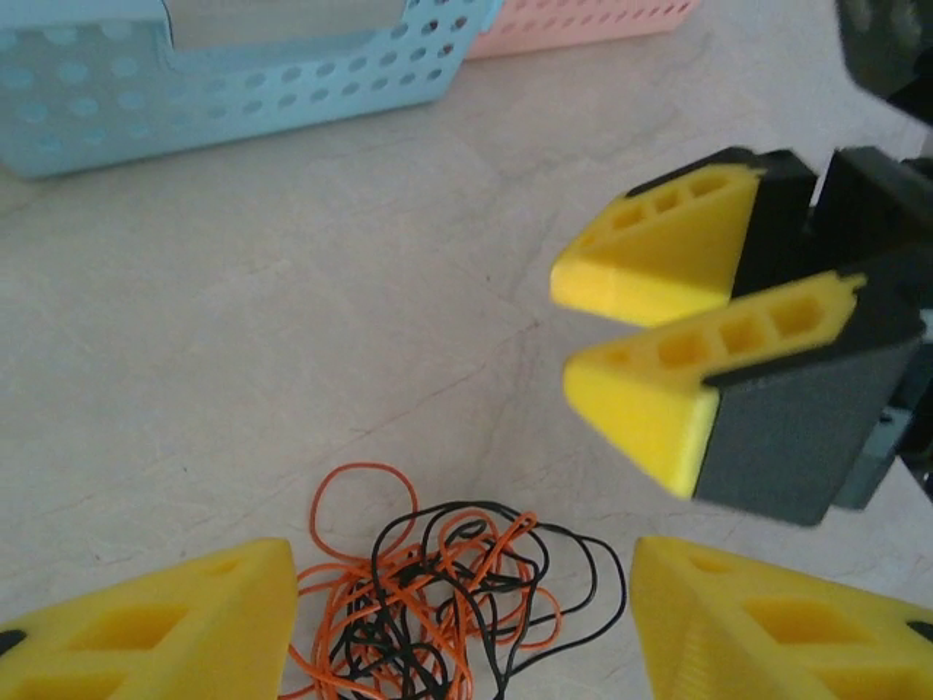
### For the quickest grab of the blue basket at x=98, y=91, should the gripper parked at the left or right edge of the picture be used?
left

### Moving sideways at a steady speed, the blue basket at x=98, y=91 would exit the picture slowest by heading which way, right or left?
right

